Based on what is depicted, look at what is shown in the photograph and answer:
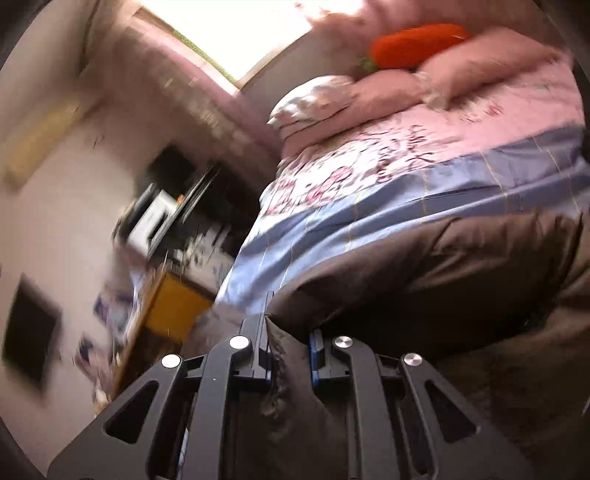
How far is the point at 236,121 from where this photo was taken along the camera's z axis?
1.221 metres

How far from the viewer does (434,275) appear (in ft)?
0.286

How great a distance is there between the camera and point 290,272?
0.480 m

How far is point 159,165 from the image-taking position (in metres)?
1.541

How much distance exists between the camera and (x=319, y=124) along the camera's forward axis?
80.9cm

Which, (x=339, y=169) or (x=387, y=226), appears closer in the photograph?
(x=387, y=226)

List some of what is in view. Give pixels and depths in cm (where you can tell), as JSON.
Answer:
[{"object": "jacket", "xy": [423, 265], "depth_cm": 9.0}, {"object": "pink floral cover", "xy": [368, 162], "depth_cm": 52.5}, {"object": "bright window", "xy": [239, 30]}, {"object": "orange cushion", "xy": [417, 45]}]

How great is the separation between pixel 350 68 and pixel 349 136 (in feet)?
1.538

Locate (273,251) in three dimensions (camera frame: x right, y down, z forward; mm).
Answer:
(-46, 25, 572)

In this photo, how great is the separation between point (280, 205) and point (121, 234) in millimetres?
1063

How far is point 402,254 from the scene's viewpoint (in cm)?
9.0

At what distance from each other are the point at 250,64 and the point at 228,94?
240mm

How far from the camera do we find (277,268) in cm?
52.2

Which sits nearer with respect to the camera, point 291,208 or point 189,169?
point 291,208

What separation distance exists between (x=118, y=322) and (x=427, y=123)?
5.874ft

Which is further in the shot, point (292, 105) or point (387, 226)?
point (292, 105)

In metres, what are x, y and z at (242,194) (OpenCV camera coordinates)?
(-0.379, -0.358, 1.705)

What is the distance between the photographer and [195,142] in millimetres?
1450
